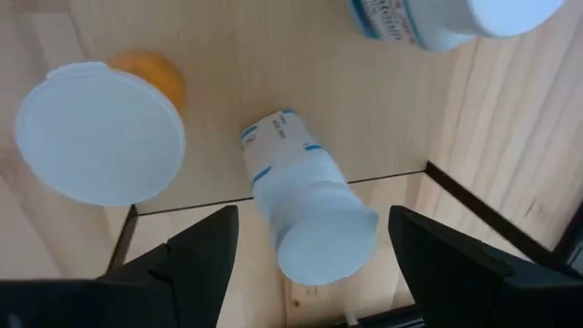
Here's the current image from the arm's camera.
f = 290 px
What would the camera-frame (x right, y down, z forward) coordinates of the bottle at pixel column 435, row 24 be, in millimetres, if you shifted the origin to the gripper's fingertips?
(37, -65, -15)

